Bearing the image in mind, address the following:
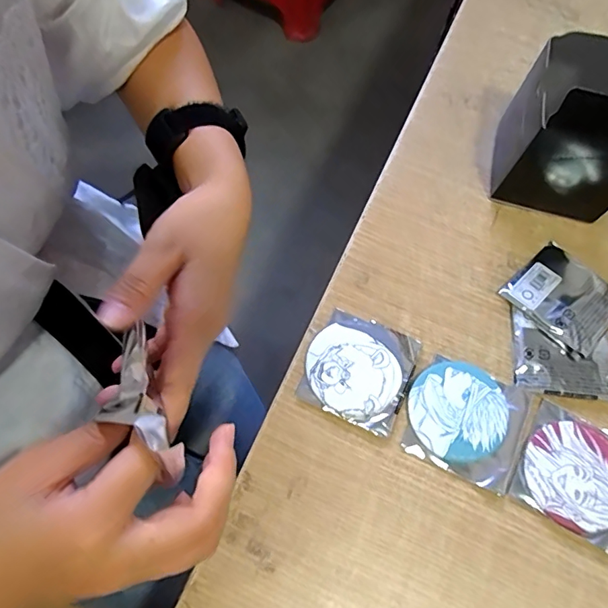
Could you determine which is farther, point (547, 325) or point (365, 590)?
point (547, 325)

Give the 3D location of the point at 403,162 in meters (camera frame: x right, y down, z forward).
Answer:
(0.080, -0.113, 0.384)

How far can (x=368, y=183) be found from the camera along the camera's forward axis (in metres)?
1.206

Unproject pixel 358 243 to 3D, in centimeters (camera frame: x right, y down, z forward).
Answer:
(4.0, -4.5, 35.7)

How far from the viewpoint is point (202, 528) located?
0.204m

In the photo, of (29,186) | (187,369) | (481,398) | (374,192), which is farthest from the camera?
(374,192)

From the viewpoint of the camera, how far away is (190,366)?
241mm

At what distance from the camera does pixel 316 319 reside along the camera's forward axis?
1.098ft

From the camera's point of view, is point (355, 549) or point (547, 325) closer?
point (355, 549)

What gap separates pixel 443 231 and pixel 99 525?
0.958ft

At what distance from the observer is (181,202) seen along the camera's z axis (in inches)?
10.19

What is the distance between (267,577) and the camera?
276 mm

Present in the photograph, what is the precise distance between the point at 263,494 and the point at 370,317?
5.31 inches

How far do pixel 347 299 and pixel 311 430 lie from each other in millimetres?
94

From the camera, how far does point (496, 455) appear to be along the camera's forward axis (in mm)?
300

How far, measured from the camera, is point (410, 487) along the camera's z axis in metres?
0.297

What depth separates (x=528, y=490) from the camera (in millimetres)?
296

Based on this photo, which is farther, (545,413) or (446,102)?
(446,102)

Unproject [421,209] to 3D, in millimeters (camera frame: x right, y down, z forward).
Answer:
(90, -72, 367)

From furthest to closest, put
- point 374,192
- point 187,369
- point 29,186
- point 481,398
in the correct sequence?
point 374,192, point 481,398, point 29,186, point 187,369

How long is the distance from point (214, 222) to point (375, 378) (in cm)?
14.3

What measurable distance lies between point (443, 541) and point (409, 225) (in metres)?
0.216
